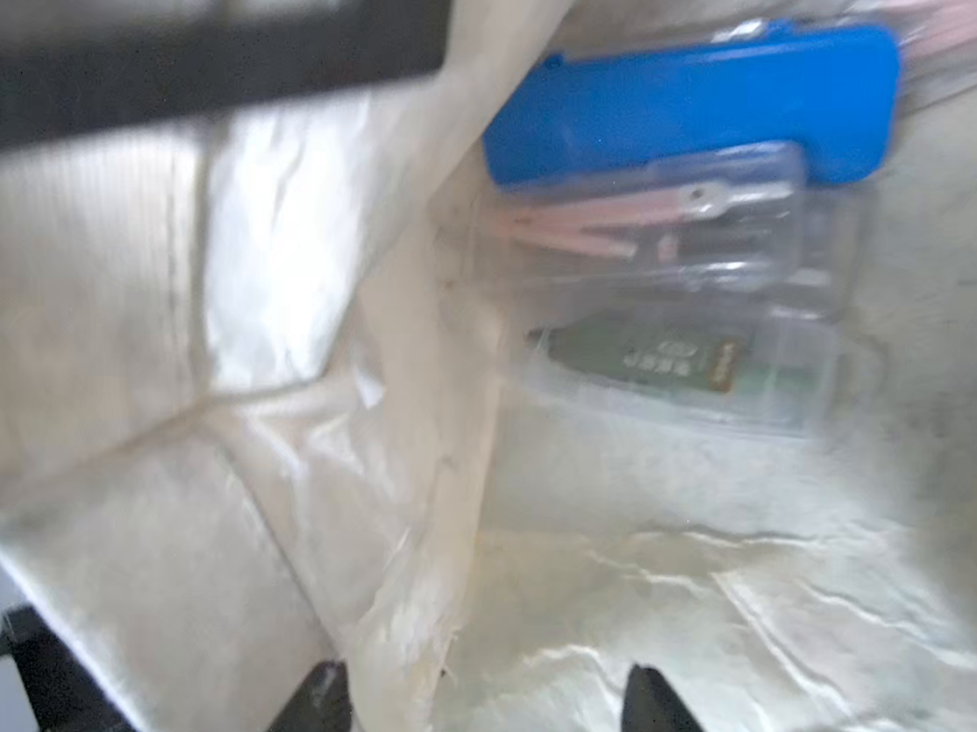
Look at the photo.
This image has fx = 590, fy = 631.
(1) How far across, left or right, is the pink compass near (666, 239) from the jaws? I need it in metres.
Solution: 0.065 metres to the right
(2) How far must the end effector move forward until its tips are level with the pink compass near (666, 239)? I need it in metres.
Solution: About 0.172 metres
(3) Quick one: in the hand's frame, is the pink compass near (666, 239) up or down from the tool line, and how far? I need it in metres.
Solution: 0.020 metres up
